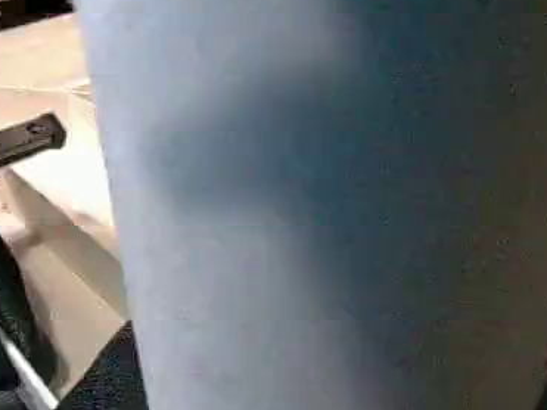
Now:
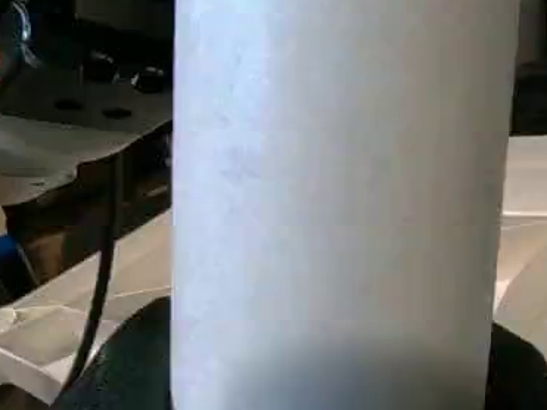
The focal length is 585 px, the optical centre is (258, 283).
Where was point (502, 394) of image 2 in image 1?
on the gripper
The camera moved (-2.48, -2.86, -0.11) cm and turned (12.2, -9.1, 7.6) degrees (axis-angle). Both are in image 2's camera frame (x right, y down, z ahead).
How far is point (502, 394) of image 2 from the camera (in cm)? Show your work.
Match in image 1: it moves with the camera, so can't triangulate
Depth by eye ≈ 7.5 cm
